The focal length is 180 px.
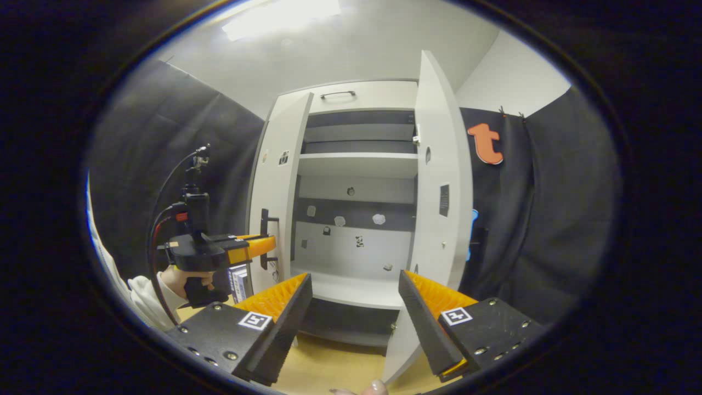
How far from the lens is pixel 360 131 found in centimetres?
62.5

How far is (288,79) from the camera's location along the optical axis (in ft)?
4.926

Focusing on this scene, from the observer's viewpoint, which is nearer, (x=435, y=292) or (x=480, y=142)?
(x=435, y=292)

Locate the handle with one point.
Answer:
(265, 219)

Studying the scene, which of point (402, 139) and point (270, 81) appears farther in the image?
point (270, 81)

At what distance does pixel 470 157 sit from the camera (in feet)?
2.276

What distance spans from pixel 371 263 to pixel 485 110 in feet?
3.707

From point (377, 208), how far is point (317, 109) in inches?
19.56

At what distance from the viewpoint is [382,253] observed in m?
0.711

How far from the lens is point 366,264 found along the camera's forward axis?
0.725 meters

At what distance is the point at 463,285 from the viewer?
65.9 cm

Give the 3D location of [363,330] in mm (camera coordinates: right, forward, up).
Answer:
(49, 538, -601)

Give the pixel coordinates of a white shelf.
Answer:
(356, 156)

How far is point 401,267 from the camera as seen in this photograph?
2.228 ft

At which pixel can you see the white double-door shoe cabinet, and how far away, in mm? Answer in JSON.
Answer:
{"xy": [356, 99], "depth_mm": 466}

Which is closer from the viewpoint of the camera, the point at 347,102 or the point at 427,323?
the point at 427,323

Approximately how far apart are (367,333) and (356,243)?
18.48 inches

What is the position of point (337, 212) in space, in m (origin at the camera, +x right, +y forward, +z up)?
(-0.068, 0.782, -0.055)

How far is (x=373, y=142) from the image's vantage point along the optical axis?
2.504 feet

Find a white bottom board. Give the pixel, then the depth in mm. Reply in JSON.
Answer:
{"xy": [351, 291], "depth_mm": 543}

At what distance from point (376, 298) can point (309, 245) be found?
44.6 centimetres
